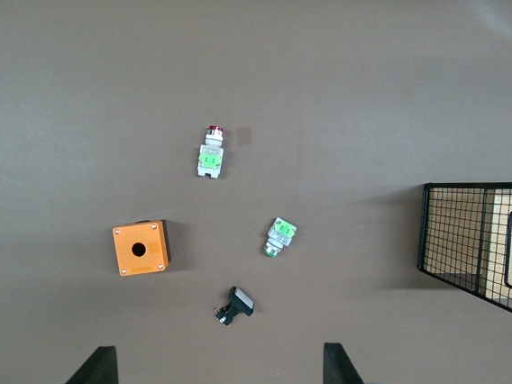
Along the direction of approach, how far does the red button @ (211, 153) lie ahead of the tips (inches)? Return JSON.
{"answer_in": 16}
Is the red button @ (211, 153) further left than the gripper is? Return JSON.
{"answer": true}
